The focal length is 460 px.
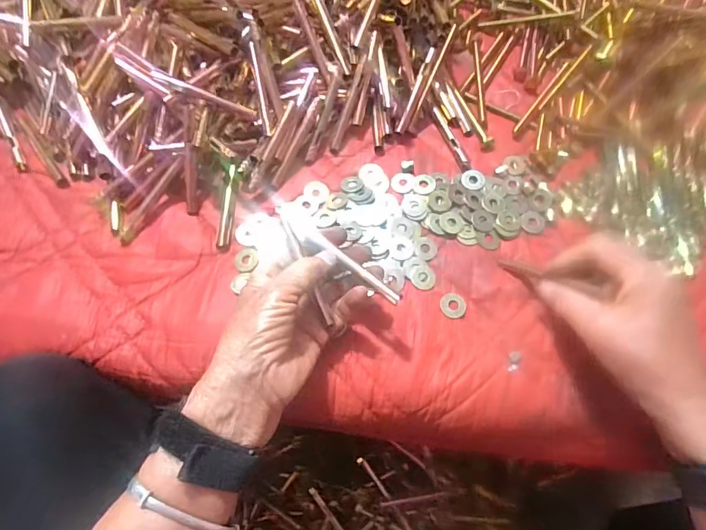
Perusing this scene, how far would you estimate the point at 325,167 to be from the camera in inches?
17.19

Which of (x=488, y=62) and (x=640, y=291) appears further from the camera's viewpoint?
(x=488, y=62)

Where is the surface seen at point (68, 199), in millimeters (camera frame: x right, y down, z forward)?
(-254, -58, 413)

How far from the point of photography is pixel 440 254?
40.3 cm

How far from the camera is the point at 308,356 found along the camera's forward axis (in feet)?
1.061

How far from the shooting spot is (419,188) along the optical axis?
16.75 inches

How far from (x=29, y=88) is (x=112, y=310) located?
23.9 cm

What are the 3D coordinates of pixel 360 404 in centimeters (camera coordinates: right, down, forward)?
(0.6, 10.8, 35.8)

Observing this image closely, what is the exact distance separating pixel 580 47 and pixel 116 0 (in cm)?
47.1

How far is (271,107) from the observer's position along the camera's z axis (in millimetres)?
421

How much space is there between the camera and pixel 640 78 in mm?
461

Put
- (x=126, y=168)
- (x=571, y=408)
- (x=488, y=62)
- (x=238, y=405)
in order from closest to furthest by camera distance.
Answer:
(x=238, y=405) → (x=571, y=408) → (x=126, y=168) → (x=488, y=62)

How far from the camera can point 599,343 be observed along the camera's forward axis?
0.301 meters

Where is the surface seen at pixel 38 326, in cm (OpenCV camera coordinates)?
(-24.3, 4.7, 35.6)

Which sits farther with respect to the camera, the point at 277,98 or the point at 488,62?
the point at 488,62

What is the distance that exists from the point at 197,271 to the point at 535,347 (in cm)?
28.1

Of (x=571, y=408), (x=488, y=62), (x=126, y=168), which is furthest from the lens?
(x=488, y=62)

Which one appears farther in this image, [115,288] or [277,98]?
[277,98]

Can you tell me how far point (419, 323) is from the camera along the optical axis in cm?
37.4

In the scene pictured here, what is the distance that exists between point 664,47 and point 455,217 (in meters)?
0.270

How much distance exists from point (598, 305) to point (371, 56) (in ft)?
0.988

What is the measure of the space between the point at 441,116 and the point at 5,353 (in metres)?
0.428

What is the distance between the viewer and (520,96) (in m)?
0.481
